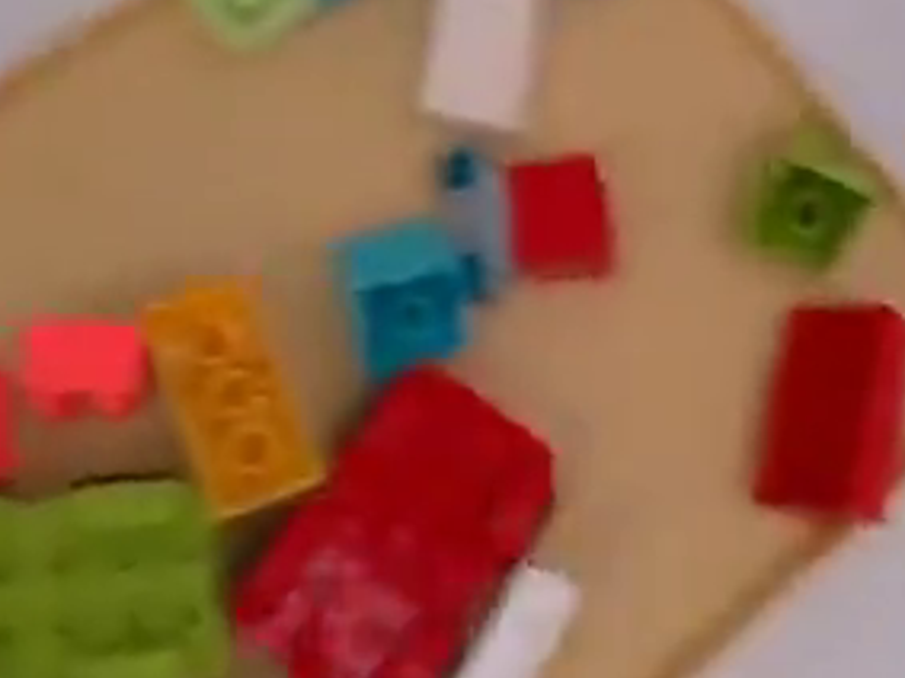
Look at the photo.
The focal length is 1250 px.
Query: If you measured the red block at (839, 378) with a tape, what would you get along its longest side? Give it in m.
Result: That's around 0.063 m.
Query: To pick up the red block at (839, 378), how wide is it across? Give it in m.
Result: Approximately 0.039 m.
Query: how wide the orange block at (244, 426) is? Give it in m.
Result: My estimate is 0.031 m.
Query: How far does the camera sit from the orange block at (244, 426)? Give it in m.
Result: That's 0.348 m.
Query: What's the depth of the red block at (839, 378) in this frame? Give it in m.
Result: It's about 0.372 m away.
